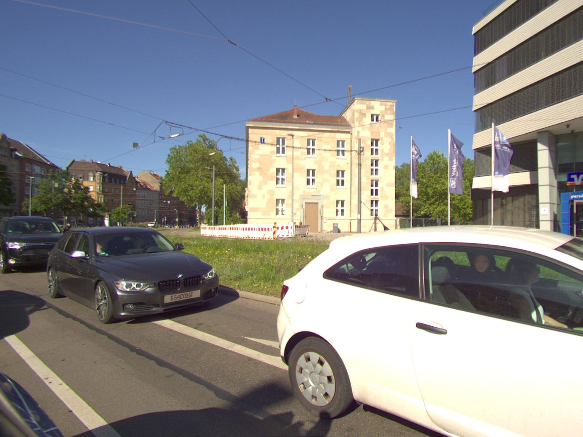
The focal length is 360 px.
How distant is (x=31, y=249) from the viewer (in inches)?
432

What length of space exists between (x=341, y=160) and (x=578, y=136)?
22738 millimetres

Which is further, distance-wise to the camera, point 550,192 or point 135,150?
point 550,192

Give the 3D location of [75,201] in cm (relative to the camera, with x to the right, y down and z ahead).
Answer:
(-4234, -322, 7355)

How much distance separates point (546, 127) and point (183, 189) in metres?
50.8

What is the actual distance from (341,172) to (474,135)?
49.8ft

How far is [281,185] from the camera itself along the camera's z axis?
42753mm

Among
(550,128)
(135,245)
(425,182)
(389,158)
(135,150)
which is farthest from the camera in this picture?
(425,182)

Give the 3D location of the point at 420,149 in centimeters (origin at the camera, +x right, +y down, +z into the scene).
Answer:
(860, -450, 2390)

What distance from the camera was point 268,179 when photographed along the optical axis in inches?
1657

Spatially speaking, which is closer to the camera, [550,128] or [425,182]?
[550,128]

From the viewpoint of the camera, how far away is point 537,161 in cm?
2766

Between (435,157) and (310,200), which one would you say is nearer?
(310,200)

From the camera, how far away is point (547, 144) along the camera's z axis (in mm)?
27175

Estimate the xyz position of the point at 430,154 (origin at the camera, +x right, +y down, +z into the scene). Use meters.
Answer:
(26.46, -11.80, 68.15)

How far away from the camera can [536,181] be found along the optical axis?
97.2 ft

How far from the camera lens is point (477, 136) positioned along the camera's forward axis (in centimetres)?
3356

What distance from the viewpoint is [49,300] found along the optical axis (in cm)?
729

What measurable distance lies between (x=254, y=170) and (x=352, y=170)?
11.4 metres

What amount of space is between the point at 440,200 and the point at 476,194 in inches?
1110

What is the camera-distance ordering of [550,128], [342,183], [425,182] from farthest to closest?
[425,182] → [342,183] → [550,128]

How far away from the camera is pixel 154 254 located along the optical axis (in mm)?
6399

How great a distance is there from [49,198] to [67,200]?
6.47 m
